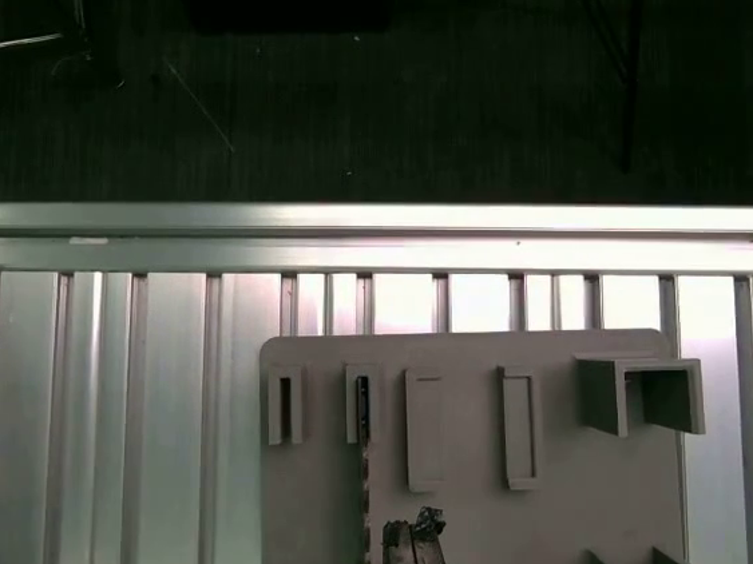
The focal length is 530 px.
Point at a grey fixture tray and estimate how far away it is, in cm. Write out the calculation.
Position in the image: (538, 436)
Edge pixels: (264, 478), (678, 472)
Size in pixels = sqrt((678 - 264)^2 + (478 - 472)^2) = 414 px
Real size ≈ 20.7 cm
Distance = focal length * real size / size in pixels = 530 * 20.7 / 414 = 26.5 cm
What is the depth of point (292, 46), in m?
1.091
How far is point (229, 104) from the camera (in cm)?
107.6
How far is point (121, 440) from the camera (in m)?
0.269
